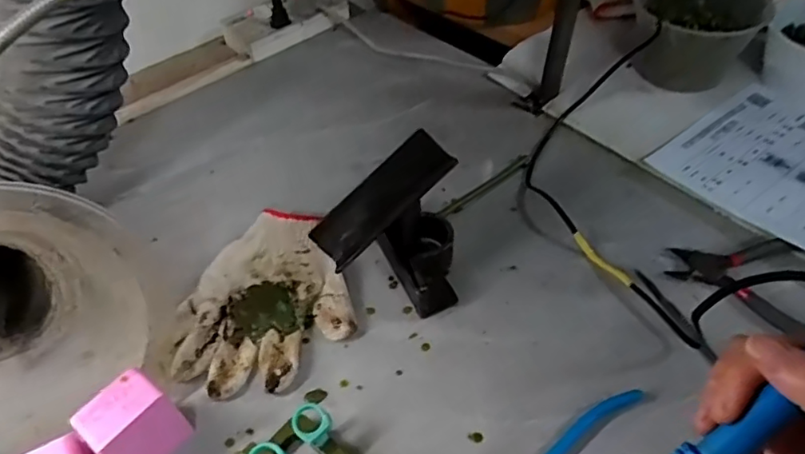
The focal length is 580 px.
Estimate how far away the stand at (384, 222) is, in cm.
49.7
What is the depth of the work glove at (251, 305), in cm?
52.1
